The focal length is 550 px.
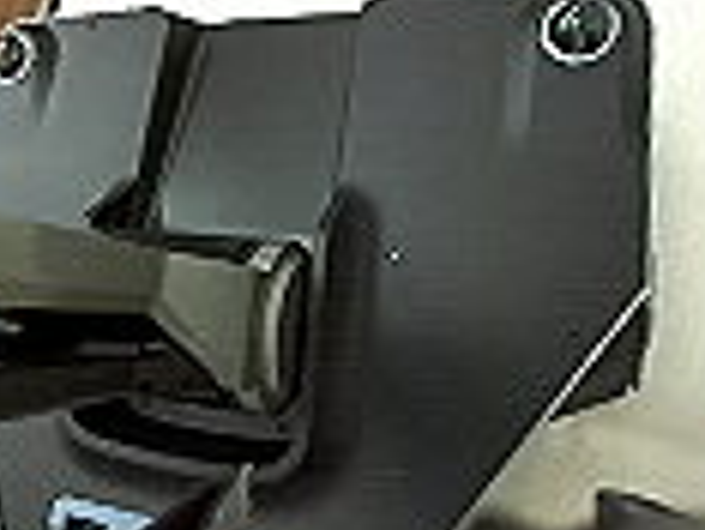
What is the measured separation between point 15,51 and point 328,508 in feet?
1.763

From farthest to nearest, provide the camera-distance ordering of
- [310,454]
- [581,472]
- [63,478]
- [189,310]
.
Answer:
[581,472]
[63,478]
[310,454]
[189,310]

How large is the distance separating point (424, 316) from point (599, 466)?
0.369 m

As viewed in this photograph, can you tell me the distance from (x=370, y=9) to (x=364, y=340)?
272 mm

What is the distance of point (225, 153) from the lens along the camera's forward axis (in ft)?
1.684

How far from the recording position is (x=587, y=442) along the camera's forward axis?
0.615 m

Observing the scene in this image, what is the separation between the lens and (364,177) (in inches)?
16.37

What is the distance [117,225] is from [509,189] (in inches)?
13.47

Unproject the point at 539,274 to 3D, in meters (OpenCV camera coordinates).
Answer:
(0.129, 0.006, 0.382)

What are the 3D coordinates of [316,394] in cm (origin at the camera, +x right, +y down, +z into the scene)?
(-2.5, 9.0, 37.7)

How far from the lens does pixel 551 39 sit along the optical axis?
1.349 ft

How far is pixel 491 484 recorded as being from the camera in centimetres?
36.1

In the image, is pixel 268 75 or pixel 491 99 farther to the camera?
pixel 268 75

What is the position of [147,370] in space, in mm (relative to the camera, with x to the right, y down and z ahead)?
(-101, 52, 264)

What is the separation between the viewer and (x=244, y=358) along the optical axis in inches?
12.81

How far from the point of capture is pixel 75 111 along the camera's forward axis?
0.525 m

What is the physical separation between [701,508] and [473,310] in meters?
0.417

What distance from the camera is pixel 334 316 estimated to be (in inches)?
15.26

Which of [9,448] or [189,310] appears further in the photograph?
[9,448]

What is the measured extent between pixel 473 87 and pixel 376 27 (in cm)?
9.6

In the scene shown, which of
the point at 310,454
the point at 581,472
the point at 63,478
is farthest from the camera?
the point at 581,472

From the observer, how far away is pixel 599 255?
0.379m

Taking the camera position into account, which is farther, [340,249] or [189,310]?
[340,249]
